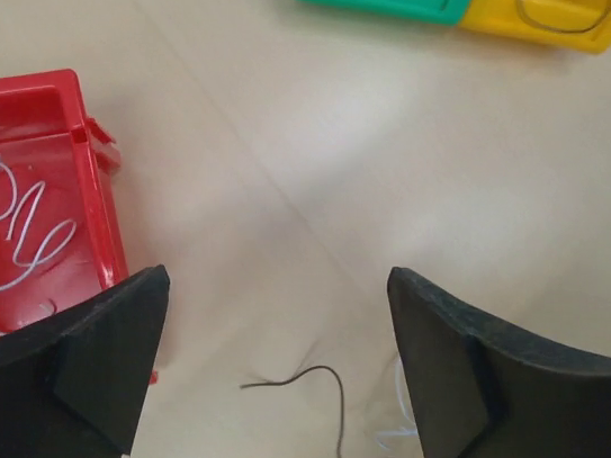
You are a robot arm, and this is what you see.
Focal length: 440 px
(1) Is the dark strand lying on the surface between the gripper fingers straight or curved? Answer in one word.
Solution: Curved
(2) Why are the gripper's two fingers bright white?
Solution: They aren't white; they're black.
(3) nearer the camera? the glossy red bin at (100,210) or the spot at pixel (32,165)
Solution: Of the glossy red bin at (100,210) and the spot at pixel (32,165), the lower depth value goes to the glossy red bin at (100,210).
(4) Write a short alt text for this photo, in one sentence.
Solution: A robot gripper's view of a pale surface with colorful plastic bins and a few loose cables.
